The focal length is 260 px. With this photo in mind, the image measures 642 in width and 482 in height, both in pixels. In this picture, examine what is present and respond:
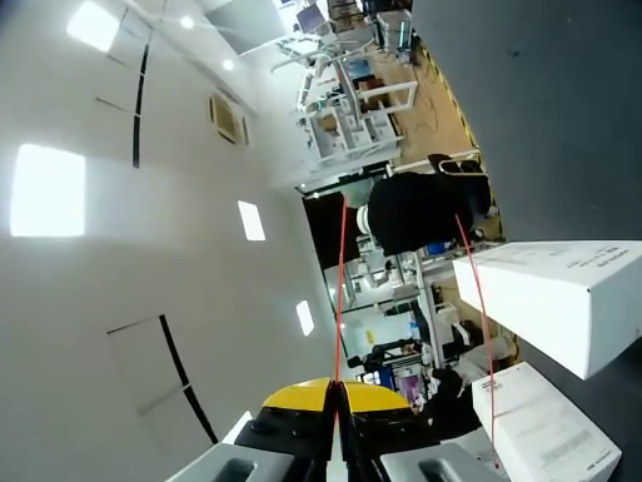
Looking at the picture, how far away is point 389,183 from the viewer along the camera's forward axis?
1432 mm

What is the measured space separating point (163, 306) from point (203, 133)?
7.565 ft

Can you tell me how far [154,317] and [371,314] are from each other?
471.6 centimetres

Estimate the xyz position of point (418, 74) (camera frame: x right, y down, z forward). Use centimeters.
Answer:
(97.1, -177.0, 222.3)

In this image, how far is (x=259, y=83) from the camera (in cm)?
483.9

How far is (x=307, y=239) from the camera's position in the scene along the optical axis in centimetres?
616.2

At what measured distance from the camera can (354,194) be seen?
607.9 cm

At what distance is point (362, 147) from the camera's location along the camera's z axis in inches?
165.86

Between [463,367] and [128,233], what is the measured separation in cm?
275.2

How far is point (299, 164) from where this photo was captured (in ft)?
15.893

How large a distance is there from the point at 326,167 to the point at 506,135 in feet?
15.431

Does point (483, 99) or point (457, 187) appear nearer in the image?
point (483, 99)

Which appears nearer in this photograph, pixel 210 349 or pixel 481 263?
pixel 481 263

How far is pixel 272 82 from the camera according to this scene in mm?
4777

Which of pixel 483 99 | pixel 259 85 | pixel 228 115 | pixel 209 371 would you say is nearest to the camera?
pixel 483 99

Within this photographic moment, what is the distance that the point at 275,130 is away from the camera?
15.957 feet

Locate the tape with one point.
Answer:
[339, 298]

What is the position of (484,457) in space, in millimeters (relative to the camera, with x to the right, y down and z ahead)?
(1658, 2175, 1598)
